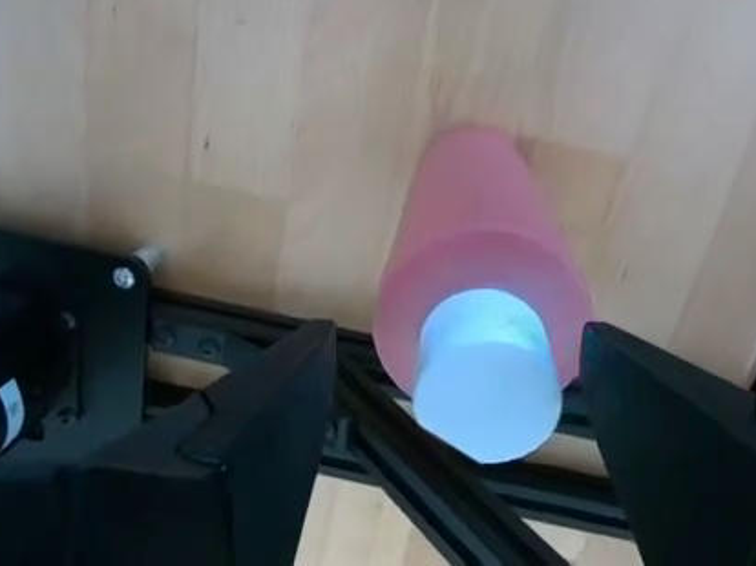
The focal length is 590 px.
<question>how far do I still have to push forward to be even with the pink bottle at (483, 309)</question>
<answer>0.5 cm</answer>
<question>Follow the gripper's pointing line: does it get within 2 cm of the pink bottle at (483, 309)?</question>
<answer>yes</answer>
